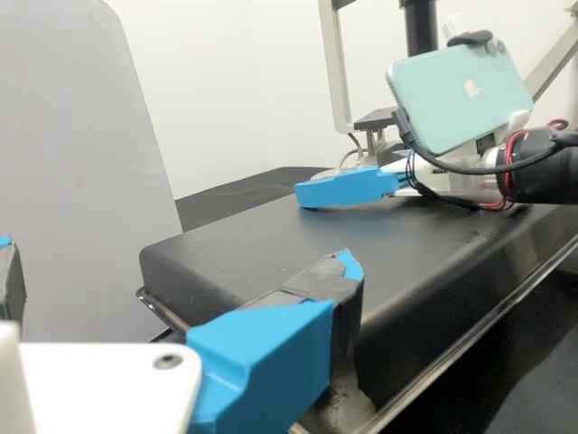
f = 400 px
3D distance between the point at <512, 398> and the point at <224, 88>:
109.0 cm
the point at <443, 284> → the point at <112, 117> length:
31.6 cm
the point at <147, 68>/the point at <443, 284> farther from lens:
The point at <147, 68>
distance camera to the point at <512, 398>:
24.2 cm
